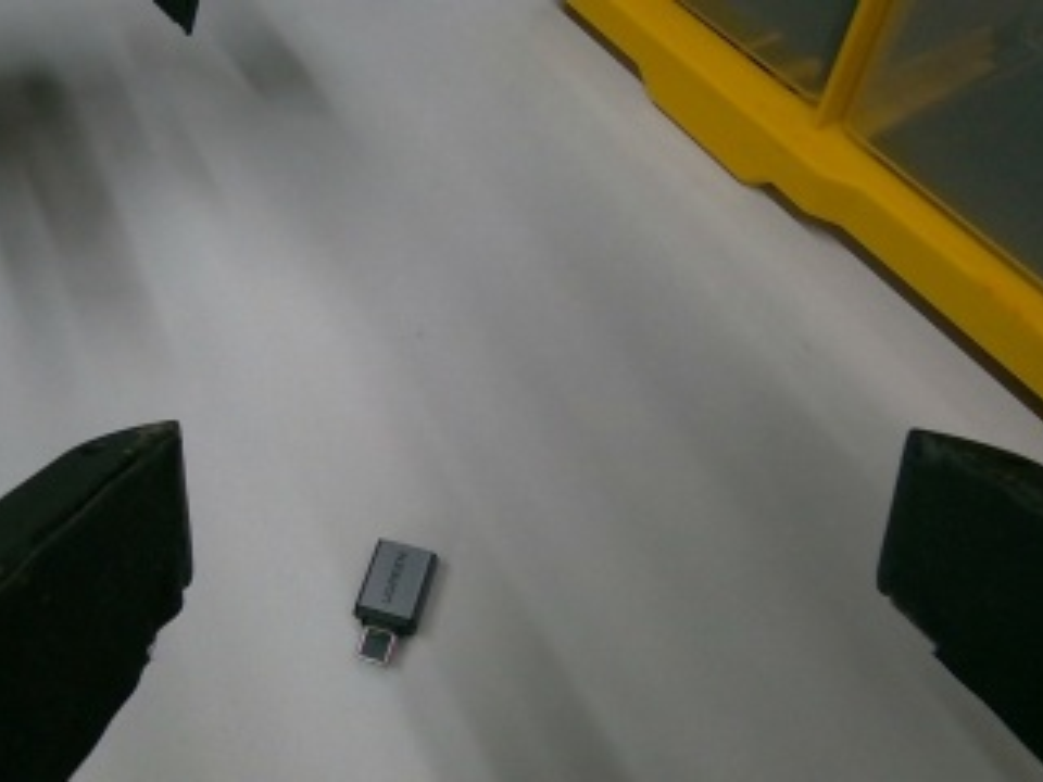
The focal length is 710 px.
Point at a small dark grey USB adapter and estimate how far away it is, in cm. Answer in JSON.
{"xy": [392, 594], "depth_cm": 16.0}
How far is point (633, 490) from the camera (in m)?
0.175
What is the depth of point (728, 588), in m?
0.161
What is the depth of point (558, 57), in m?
0.263
